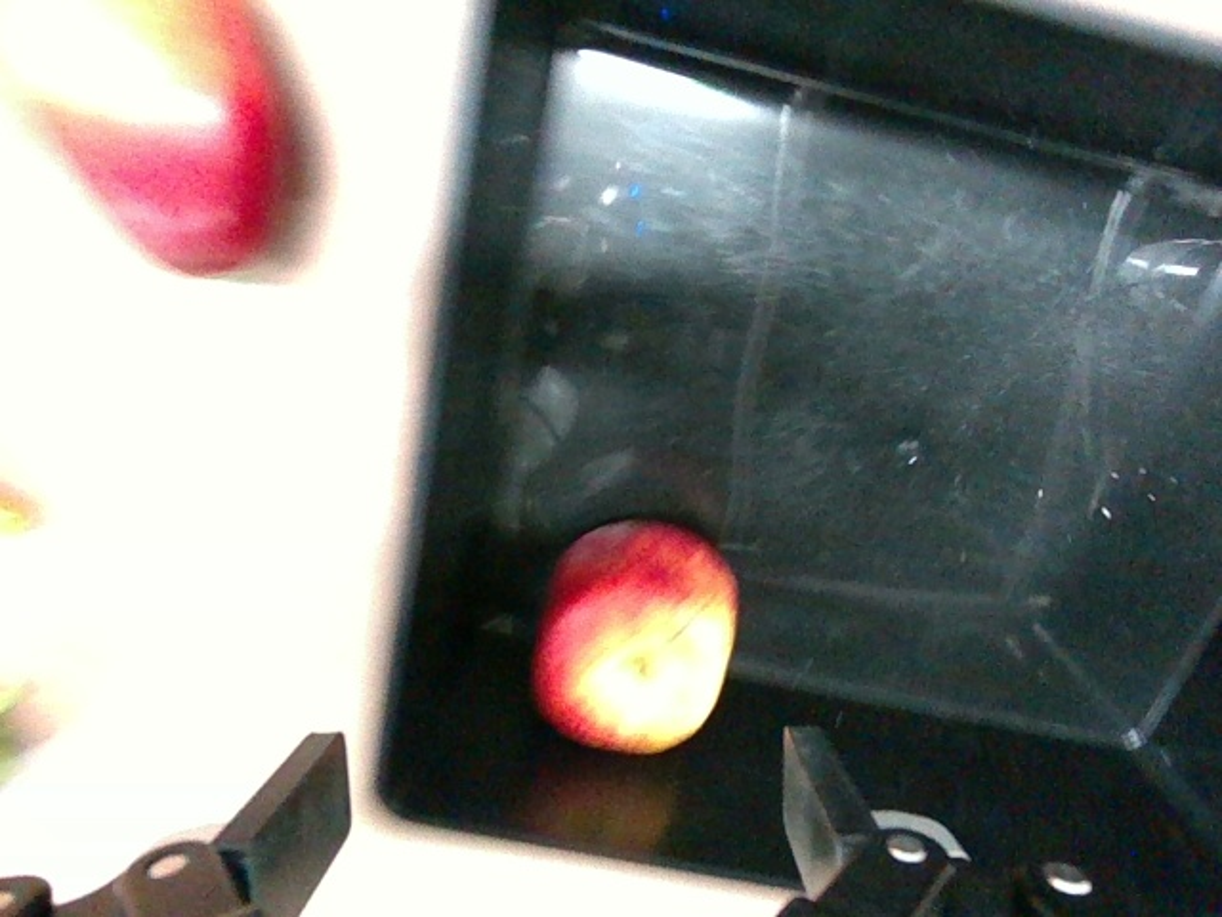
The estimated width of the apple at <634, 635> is 0.062 m.
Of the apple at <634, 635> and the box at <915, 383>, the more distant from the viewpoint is the box.
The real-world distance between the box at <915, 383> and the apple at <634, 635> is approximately 0.136 m.
